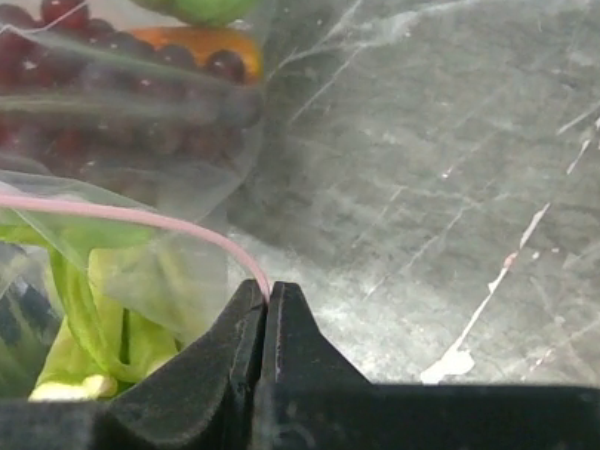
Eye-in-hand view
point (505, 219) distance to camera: 12.3 inches
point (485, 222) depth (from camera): 12.5 inches
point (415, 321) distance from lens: 13.0 inches
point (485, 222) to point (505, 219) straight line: 0.4 inches
